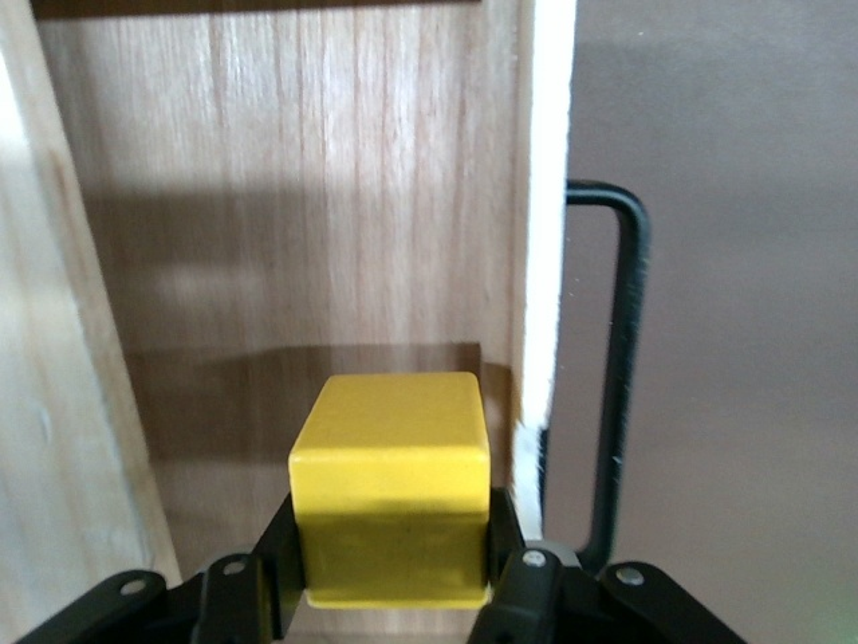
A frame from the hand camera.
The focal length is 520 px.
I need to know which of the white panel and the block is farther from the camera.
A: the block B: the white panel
B: the white panel
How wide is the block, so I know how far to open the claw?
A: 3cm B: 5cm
B: 5cm
